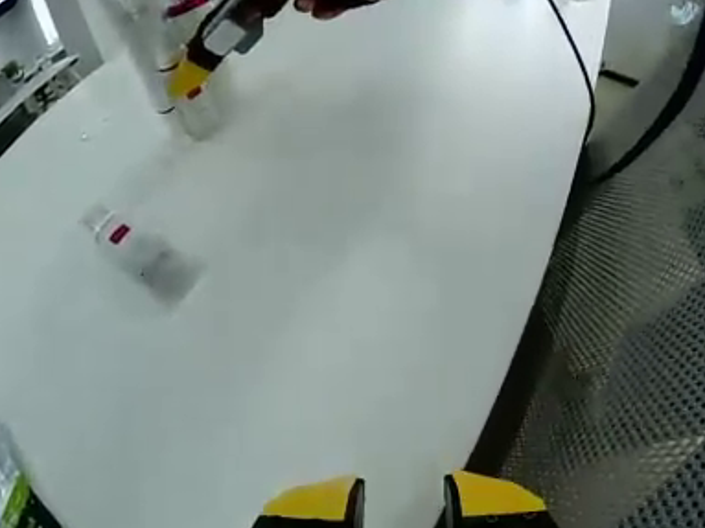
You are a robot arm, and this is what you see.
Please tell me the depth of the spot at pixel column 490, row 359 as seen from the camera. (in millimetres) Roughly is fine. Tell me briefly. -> Estimated at 163 mm.
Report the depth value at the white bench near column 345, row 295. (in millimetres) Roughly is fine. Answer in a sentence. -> The white bench near column 345, row 295 sits about 200 mm away.
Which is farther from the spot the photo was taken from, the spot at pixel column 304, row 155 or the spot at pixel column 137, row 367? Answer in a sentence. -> The spot at pixel column 304, row 155 sits farther back.
